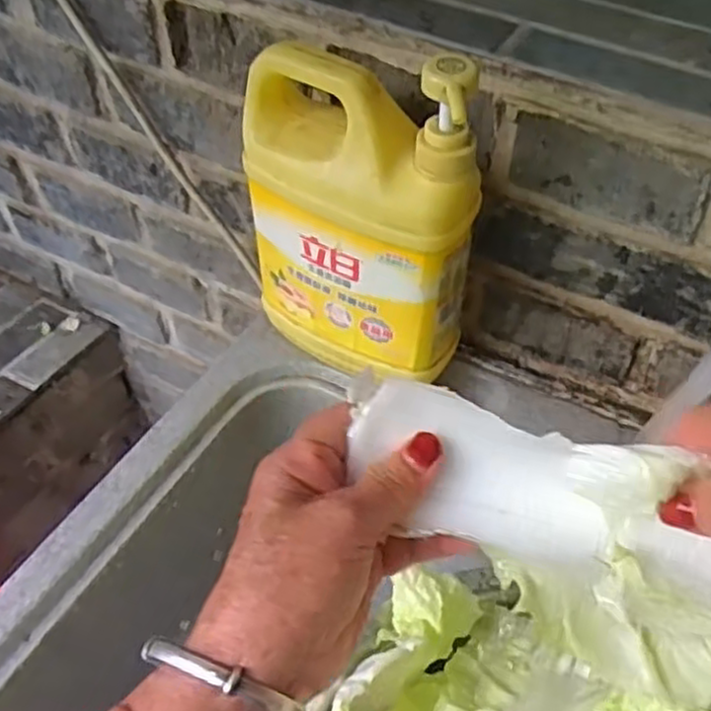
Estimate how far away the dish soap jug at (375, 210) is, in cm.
46.8
